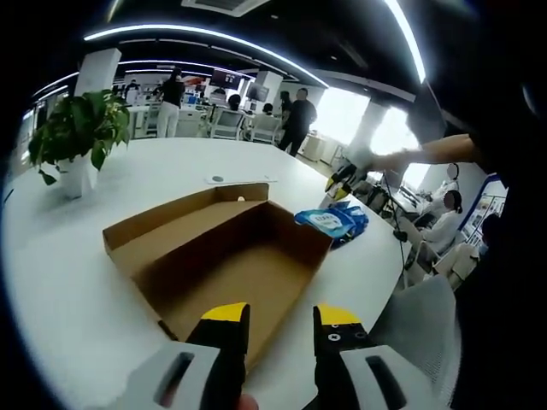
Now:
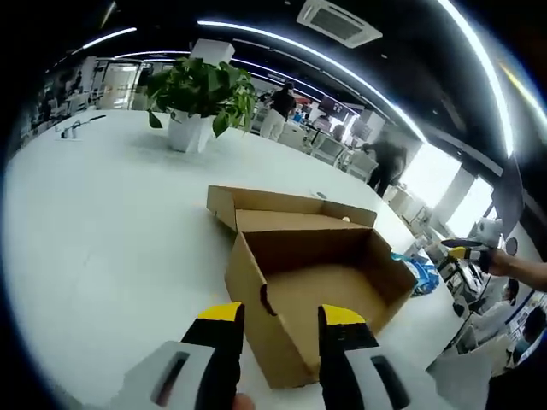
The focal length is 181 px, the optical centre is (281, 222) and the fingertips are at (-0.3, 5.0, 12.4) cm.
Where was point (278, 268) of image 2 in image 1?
[191, 281]
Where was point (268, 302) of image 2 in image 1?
[172, 332]
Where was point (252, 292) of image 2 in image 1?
[158, 327]
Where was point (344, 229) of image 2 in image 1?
[239, 214]
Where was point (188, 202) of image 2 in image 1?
[95, 250]
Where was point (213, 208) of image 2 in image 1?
[108, 253]
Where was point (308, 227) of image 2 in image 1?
[201, 230]
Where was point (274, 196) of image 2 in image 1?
[159, 209]
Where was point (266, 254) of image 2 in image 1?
[170, 274]
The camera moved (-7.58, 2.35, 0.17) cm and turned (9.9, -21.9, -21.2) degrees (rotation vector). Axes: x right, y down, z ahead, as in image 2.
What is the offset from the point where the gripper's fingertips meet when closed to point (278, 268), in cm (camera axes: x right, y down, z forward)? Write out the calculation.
Same point in image 1: (191, 281)
Lens distortion: too large to triangulate
Estimated depth ≈ 27.0 cm
Right of the camera ≈ -0.6 cm
Down from the camera ≈ 7.0 cm
Offset = (right, down, depth) - fingertips = (-0.6, 7.0, 27.0) - (-0.3, 5.0, 12.4) = (-0.3, 2.0, 14.6) cm
Would closing now pinch that exact spot? no
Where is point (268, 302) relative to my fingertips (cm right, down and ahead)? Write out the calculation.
Same point in image 1: (172, 332)
Lens distortion: too large to triangulate
Estimated depth ≈ 13.7 cm
Right of the camera ≈ -1.1 cm
Down from the camera ≈ 6.6 cm
Offset = (right, down, depth) - fingertips = (-1.1, 6.6, 13.7) - (-0.3, 5.0, 12.4) = (-0.8, 1.6, 1.3) cm
Would closing now pinch that exact spot? maybe
